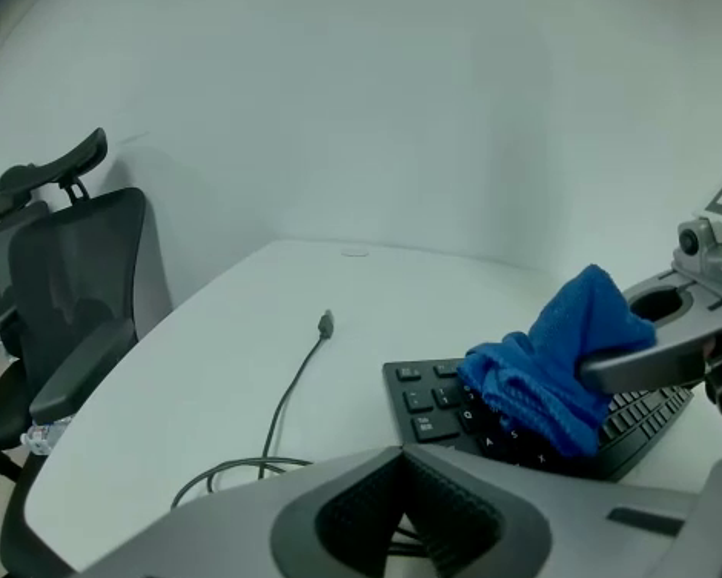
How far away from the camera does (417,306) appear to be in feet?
0.943

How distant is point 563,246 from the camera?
1.662ft

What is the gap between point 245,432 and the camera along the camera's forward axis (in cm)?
12.6

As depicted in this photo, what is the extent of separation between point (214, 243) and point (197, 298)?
371mm

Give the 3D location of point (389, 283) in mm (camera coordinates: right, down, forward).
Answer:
(43, -9, 353)

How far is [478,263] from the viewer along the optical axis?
19.98 inches

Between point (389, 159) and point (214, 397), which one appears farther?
point (389, 159)

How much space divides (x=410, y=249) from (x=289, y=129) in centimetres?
38.8

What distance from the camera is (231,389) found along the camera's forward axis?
157mm

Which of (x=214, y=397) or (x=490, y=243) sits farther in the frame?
(x=490, y=243)

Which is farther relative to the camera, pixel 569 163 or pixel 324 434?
pixel 569 163

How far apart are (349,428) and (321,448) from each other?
0.022 metres

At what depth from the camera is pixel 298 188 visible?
53.1 centimetres

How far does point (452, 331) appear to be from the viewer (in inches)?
9.39

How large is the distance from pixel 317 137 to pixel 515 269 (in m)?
0.553

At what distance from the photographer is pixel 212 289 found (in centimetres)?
31.6

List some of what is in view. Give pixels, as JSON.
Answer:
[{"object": "thin grey cable", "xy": [292, 385]}, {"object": "black office chair", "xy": [65, 306]}]

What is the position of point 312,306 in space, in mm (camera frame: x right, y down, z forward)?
(-57, 20, 277)
